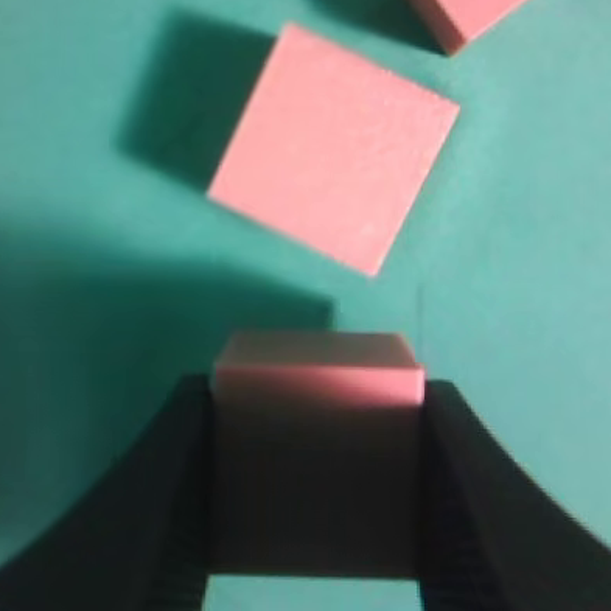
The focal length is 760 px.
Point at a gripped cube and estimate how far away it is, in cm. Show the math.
Pixel: (317, 408)
Opposite edges: (215, 452), (418, 455)
Size in the image = sqrt((418 - 215)^2 + (455 - 452)^2) = 203 px
True size ≈ 2.8 cm
Depth = focal length * true size / size in the image = 760 * 2.8 / 203 = 10.5 cm
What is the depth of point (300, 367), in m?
0.11
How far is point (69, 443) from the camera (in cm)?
15.8
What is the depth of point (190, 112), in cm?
15.0
